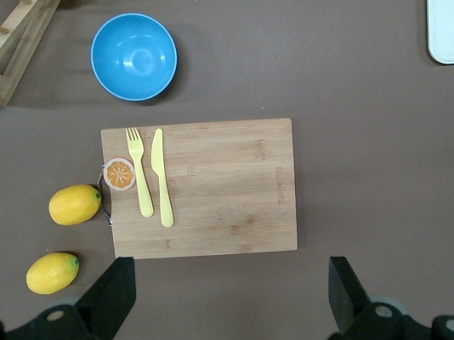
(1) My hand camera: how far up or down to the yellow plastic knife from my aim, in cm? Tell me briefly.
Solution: Looks like 0.3 cm up.
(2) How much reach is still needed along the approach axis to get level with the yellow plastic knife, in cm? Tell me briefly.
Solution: 40.3 cm in the pointing direction.
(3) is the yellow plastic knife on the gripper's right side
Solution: Nope
